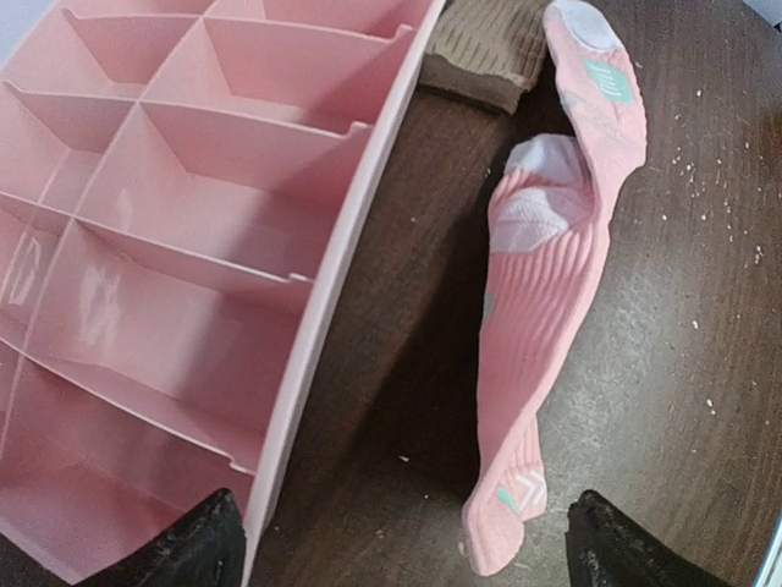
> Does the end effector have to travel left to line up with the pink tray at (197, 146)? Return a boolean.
True
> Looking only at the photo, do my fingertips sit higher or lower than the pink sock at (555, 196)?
Lower.
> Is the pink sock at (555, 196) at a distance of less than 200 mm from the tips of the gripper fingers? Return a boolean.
True
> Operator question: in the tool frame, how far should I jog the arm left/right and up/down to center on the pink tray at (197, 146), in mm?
Left by 102 mm / up by 86 mm.
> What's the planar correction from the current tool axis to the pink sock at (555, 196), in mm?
Right by 71 mm / up by 59 mm.
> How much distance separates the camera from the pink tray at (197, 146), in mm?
174 mm.
